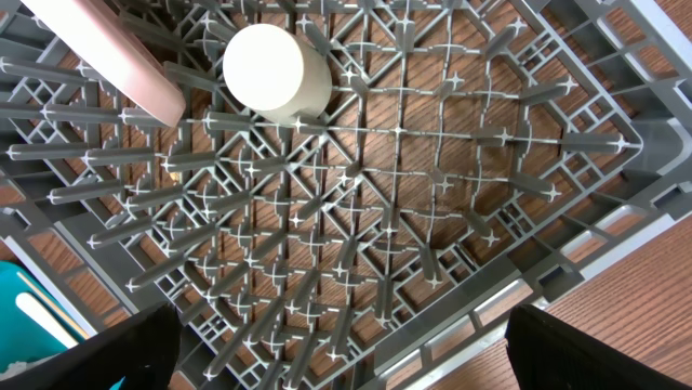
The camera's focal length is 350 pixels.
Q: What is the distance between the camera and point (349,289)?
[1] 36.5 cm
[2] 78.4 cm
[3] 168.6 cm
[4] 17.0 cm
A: [1]
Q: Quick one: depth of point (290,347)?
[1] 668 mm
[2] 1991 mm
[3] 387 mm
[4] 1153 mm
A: [3]
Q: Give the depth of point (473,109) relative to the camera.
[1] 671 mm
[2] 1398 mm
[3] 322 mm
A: [3]
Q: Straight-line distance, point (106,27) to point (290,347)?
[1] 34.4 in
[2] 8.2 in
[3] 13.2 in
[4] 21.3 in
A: [3]
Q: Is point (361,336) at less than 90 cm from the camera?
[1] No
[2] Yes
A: [2]
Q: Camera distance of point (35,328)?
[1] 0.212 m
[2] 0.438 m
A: [2]
